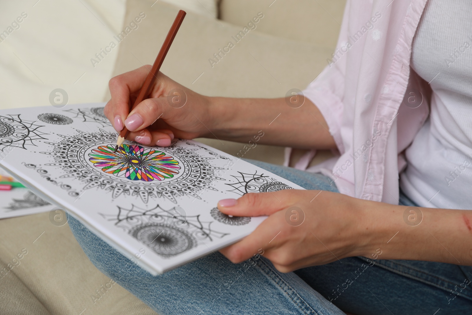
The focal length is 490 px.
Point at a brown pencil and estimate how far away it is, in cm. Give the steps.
Pixel: (154, 71)
Edges: (114, 150), (183, 11)
Span in the image = sqrt((183 - 114)^2 + (150 - 11)^2) = 155 px
Actual span ≈ 16.5 cm
Depth = focal length * actual span / span in the image = 490 * 16.5 / 155 = 52.2 cm
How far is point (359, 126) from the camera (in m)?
0.576
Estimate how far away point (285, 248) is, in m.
0.429
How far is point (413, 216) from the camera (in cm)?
47.4
